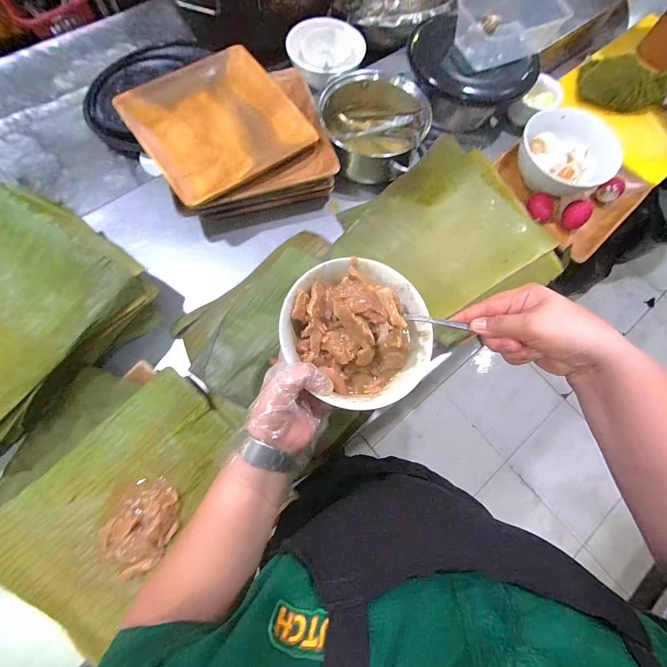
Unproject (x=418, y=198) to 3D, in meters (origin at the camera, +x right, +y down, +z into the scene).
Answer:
(0.156, -0.249, 0.566)

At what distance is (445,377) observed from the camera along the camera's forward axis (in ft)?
4.54

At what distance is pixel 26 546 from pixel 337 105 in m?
0.87

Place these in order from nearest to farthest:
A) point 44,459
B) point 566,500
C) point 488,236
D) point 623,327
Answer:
point 44,459
point 488,236
point 566,500
point 623,327

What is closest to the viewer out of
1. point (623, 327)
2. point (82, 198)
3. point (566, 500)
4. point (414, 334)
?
point (414, 334)

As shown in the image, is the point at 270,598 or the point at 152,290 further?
the point at 152,290

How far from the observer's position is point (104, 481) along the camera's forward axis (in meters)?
0.43

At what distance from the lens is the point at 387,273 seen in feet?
1.21

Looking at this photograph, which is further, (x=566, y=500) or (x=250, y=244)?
(x=566, y=500)

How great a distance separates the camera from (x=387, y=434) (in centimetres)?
132.1

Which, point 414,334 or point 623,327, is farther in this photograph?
point 623,327

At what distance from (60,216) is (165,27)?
801 millimetres

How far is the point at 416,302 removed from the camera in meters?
0.36

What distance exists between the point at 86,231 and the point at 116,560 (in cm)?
45.0

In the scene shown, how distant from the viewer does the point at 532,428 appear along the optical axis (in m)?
1.28

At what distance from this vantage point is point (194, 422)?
0.44 m

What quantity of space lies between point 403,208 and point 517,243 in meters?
0.22

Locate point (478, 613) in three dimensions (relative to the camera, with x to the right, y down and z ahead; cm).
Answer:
(8.3, 16.1, 17.6)

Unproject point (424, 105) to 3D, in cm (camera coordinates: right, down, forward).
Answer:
(16.7, -41.7, 56.2)

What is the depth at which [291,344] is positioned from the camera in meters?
0.33

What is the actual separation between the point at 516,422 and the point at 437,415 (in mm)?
319

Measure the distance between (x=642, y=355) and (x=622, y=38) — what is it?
101.3 centimetres

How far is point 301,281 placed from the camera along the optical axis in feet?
1.13
